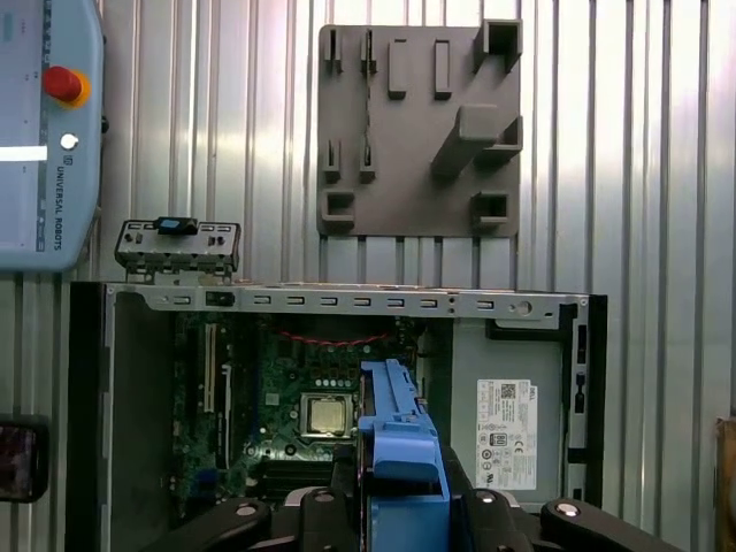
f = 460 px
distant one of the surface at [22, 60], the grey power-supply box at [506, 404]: The surface at [22, 60].
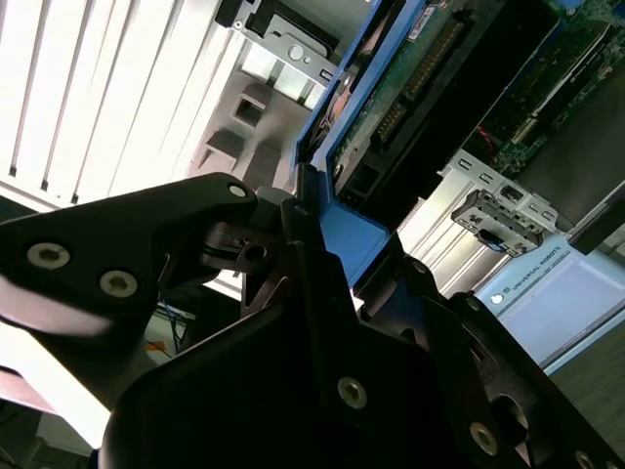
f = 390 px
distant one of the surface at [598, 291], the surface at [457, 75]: The surface at [598, 291].
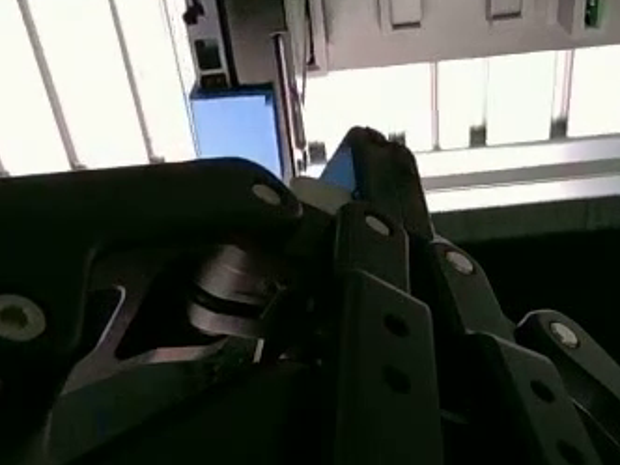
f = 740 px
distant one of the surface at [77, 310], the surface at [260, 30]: The surface at [260, 30].
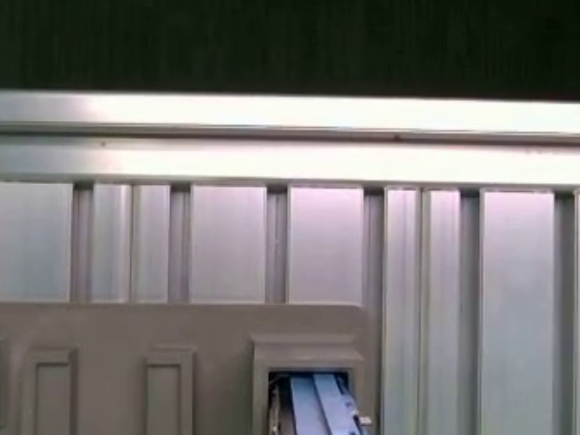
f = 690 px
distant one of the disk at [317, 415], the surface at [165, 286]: The surface at [165, 286].
